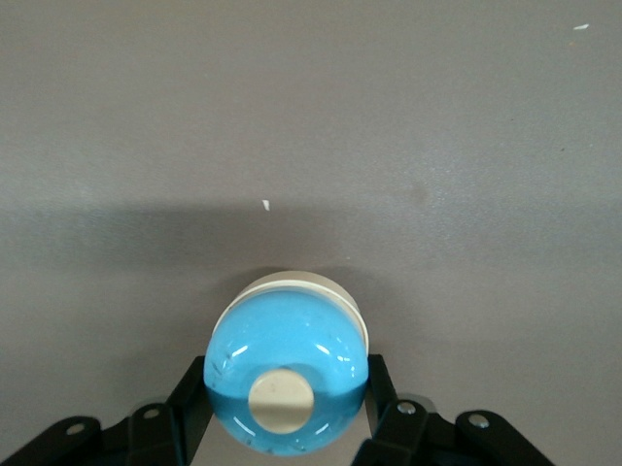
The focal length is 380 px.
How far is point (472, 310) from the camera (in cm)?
17.8
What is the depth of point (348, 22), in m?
0.172
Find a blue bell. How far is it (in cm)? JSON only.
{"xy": [289, 374], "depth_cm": 11.0}
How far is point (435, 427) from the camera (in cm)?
11.0
